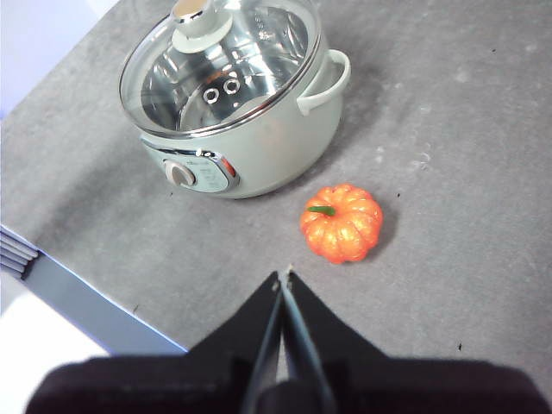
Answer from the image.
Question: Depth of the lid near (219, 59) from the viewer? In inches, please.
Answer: The depth of the lid near (219, 59) is 20.5 inches.

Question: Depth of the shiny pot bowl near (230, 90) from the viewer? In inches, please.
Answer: The depth of the shiny pot bowl near (230, 90) is 21.4 inches.

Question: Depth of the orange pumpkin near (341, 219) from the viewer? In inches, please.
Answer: The depth of the orange pumpkin near (341, 219) is 15.0 inches.

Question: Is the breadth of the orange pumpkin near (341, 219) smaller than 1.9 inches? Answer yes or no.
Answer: no

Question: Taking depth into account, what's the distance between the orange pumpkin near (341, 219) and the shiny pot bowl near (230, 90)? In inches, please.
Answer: The 3D distance between the orange pumpkin near (341, 219) and the shiny pot bowl near (230, 90) comes to 10.7 inches.

